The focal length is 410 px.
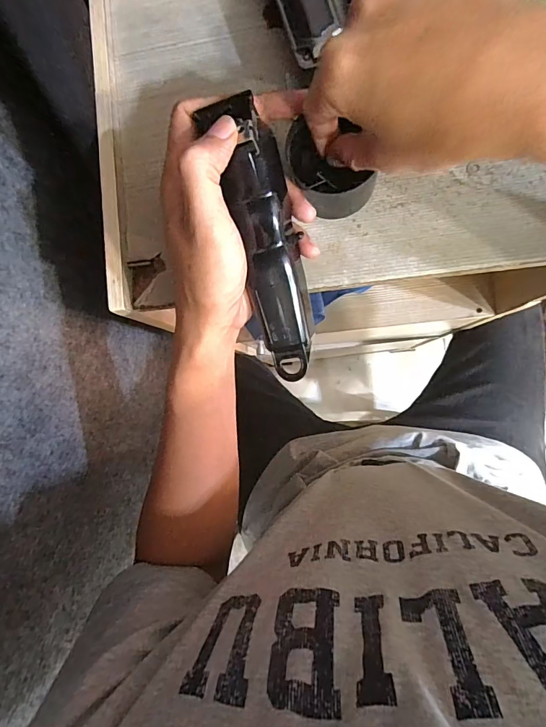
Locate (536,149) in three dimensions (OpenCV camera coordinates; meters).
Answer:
(0.108, -0.088, 0.168)

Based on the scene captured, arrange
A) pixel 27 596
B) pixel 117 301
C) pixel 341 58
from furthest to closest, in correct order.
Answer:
pixel 27 596, pixel 117 301, pixel 341 58

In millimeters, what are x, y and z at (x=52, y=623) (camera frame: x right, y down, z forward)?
(-200, 235, 370)

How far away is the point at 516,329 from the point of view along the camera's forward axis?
63.3 cm

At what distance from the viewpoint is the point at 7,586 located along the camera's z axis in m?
0.33

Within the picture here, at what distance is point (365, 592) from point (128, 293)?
269 millimetres

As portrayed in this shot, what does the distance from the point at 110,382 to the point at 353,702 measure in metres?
0.43

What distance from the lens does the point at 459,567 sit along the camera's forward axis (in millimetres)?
265

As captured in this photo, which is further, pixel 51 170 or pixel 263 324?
pixel 51 170

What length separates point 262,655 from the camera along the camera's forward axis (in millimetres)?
229

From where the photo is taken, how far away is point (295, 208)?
265mm

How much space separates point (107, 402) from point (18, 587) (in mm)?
216

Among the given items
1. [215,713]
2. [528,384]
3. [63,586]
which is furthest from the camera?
[528,384]

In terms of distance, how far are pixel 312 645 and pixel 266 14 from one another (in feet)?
1.42

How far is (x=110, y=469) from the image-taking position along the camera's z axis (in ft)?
1.60

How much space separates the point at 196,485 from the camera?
0.34 meters

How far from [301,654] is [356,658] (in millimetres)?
29

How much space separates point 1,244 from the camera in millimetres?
361

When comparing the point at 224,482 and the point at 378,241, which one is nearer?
the point at 378,241

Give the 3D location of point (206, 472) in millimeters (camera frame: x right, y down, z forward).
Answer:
(-56, 91, 340)

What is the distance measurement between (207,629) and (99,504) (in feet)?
0.80

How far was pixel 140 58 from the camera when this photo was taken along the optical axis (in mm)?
327

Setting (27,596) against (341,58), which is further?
(27,596)
